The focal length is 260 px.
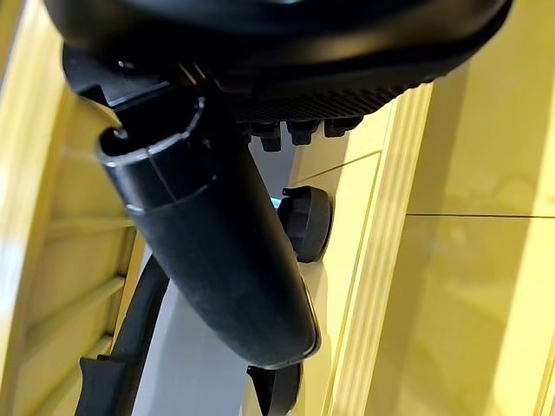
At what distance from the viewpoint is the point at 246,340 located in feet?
0.284

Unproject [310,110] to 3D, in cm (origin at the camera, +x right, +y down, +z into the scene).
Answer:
(0.9, -2.7, 6.9)

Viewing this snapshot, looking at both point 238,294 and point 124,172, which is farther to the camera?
point 238,294

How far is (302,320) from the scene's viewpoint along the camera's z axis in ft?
0.307

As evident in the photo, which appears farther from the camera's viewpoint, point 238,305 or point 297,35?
point 238,305

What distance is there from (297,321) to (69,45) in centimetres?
9.2

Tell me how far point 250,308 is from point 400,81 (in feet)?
0.231

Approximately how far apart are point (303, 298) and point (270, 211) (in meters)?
0.037

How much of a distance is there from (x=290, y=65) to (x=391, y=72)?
2.0 centimetres

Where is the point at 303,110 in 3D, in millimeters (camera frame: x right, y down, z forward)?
(7, -27, 69)

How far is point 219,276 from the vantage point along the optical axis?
0.234ft

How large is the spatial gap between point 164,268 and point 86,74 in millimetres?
47

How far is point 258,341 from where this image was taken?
0.088 meters

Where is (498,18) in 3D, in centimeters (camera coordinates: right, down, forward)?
(4.2, -3.7, 4.8)

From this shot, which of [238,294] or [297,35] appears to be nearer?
[297,35]

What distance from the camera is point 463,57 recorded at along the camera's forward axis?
0.050 m

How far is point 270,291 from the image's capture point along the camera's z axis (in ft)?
0.260

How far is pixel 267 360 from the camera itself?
0.308 ft

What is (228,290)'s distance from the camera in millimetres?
74

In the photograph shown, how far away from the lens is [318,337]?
108 mm
